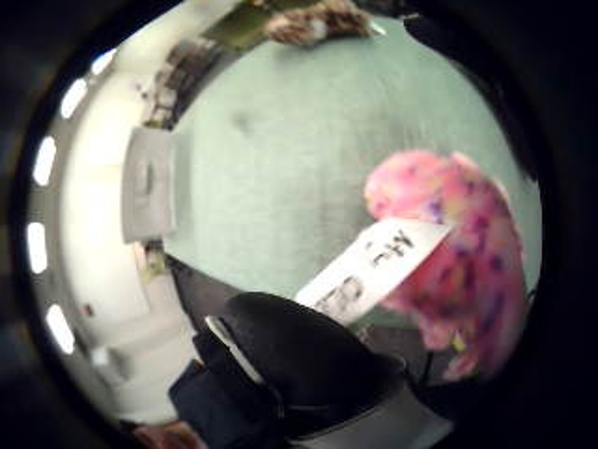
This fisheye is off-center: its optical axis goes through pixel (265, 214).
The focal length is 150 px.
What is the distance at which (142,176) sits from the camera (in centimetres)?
30.3

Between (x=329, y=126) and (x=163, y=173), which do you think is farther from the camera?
(x=163, y=173)

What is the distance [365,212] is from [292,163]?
93 mm

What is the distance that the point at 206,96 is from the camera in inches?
10.99

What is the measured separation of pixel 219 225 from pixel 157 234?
0.223m

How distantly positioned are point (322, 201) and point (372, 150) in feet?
0.232

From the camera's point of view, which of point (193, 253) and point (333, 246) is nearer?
point (333, 246)

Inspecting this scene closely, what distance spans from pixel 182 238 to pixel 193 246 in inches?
2.56

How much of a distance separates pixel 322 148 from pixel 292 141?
3.8 cm

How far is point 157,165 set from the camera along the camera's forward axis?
337mm

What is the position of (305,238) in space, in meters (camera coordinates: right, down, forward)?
(0.043, 0.026, 0.153)

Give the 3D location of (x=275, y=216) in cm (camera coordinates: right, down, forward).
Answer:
(1.2, 0.2, 17.5)

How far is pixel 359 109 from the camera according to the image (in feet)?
0.361

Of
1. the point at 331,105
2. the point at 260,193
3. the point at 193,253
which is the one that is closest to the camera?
the point at 331,105

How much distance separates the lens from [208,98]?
0.272 metres

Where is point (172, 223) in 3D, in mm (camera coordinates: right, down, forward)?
(-255, 24, 355)

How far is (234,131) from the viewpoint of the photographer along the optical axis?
21.4 centimetres

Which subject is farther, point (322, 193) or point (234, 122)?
point (234, 122)

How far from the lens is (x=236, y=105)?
21.3 cm

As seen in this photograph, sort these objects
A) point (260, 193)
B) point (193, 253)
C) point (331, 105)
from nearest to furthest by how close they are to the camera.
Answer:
point (331, 105) → point (260, 193) → point (193, 253)

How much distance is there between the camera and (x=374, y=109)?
3.98 inches

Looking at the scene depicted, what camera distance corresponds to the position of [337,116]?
12.5 centimetres

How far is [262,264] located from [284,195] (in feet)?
0.314
